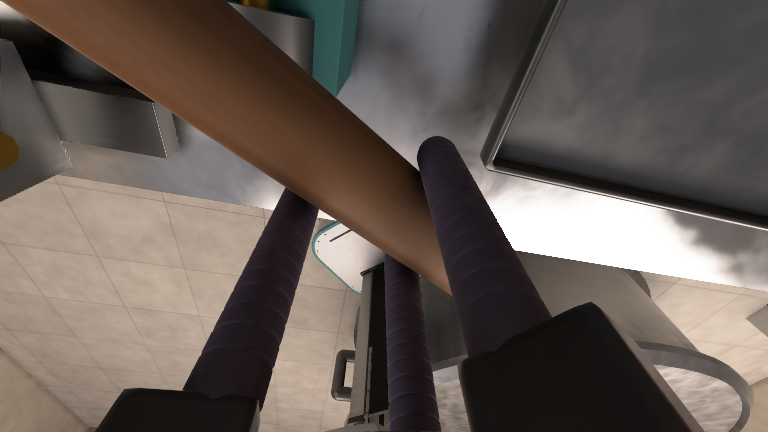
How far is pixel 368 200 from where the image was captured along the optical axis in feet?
0.325

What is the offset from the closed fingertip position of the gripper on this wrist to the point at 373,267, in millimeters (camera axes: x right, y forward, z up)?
(-47, 1186, -252)

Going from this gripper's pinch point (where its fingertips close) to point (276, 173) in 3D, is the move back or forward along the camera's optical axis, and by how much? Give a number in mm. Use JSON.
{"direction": "back", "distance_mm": 46}

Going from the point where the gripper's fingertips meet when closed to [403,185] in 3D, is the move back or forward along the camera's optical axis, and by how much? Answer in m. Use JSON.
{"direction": "back", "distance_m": 0.037}

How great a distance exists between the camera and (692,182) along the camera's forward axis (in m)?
0.292

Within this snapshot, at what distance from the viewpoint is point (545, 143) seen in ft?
0.927

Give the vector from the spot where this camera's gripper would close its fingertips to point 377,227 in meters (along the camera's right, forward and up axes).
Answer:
(0.000, -0.034, -0.013)

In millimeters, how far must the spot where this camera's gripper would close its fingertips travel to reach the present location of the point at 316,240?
1148

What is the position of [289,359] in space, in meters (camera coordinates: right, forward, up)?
(-0.794, 2.359, -1.206)

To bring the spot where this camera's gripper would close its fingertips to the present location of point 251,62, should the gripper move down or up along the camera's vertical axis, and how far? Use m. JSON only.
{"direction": "up", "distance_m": 0.034}

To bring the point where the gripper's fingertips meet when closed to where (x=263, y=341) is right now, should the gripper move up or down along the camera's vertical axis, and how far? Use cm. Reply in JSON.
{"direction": "down", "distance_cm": 3.9}

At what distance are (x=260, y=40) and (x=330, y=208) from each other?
0.056m

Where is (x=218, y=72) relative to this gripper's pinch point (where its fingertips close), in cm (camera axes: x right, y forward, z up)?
(-4.2, -6.5, 3.0)

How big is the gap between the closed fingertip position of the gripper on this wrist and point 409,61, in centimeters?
23.5

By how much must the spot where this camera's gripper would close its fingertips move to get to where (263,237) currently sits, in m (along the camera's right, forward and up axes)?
(-0.038, -0.047, -0.016)

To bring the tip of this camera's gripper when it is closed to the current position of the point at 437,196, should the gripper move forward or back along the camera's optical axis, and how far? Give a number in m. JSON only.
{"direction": "back", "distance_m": 0.056}

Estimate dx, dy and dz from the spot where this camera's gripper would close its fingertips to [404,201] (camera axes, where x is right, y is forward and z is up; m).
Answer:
(0.010, -0.037, -0.003)

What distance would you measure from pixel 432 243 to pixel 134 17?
0.356 feet

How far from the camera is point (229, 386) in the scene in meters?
0.057

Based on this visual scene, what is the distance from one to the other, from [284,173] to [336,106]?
28mm
